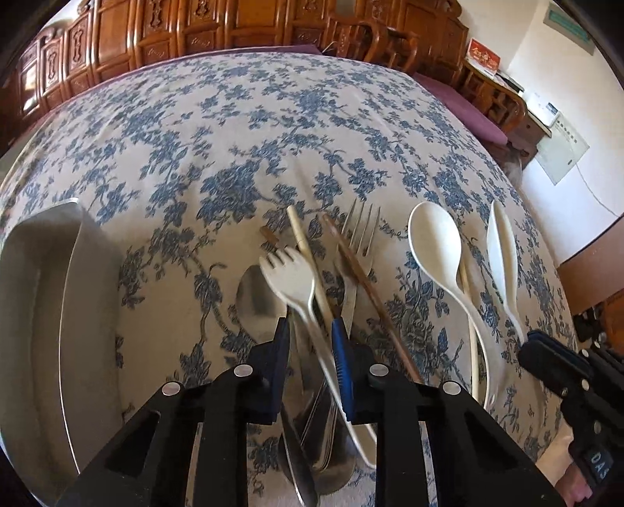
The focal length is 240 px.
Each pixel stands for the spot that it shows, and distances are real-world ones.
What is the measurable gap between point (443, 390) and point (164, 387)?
0.097m

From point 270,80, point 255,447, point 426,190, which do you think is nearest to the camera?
point 255,447

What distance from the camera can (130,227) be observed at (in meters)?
0.148

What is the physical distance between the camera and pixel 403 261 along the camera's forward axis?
0.563 ft

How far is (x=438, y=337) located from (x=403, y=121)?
0.970 feet

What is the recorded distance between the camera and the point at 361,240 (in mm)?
174

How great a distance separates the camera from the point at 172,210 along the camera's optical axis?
0.524 ft

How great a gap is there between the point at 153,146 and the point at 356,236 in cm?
22.6

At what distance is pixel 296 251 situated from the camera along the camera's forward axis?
0.147m

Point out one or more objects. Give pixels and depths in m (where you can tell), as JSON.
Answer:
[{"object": "pale chopstick", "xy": [304, 242], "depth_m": 0.155}, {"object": "metal spoon", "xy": [257, 293], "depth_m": 0.142}, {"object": "metal tray", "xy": [39, 312]}, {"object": "metal fork", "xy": [368, 259], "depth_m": 0.167}, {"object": "white spork", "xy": [288, 277], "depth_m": 0.130}, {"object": "brown chopstick", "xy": [370, 289], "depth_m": 0.154}]

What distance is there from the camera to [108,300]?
0.109 meters

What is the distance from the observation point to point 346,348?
9.2 cm

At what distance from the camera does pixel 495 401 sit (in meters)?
0.124

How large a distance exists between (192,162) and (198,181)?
28mm

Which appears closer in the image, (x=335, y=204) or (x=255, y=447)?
(x=255, y=447)

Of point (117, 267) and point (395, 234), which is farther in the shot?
point (395, 234)

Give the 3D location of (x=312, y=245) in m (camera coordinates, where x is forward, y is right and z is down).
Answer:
(0.165, 0.001, -0.006)

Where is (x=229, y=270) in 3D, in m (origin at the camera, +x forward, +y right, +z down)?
(0.146, -0.052, 0.011)
